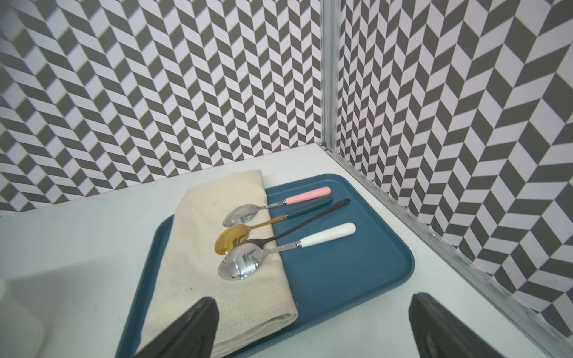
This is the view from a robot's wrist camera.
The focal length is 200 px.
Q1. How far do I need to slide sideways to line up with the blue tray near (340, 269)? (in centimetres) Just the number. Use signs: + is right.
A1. +5.0

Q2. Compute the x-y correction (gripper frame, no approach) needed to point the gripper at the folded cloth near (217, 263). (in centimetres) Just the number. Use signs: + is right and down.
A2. -10.2, +10.1

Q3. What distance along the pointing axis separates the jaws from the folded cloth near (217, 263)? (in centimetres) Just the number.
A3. 11.5

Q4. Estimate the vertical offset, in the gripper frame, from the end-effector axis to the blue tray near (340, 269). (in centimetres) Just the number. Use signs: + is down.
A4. +11.0

